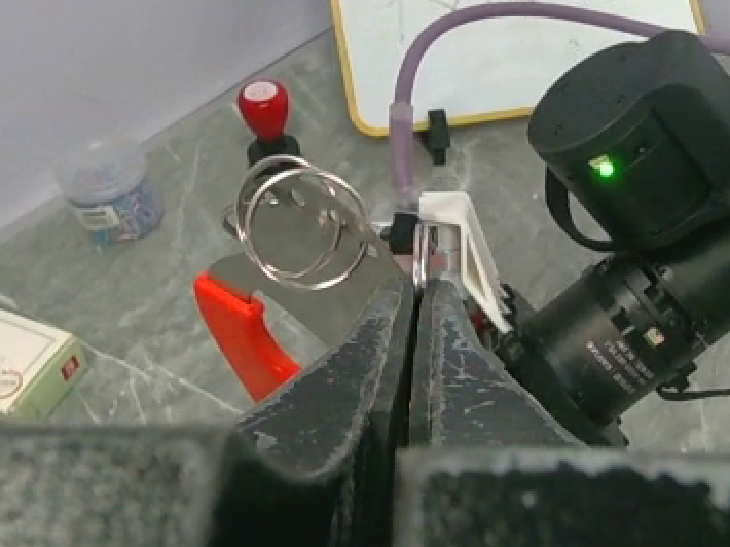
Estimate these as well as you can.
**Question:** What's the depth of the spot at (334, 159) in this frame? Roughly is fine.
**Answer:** 63 centimetres.

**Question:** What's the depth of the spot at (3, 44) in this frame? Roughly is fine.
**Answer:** 56 centimetres.

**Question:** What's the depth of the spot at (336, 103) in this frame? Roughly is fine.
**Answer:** 68 centimetres.

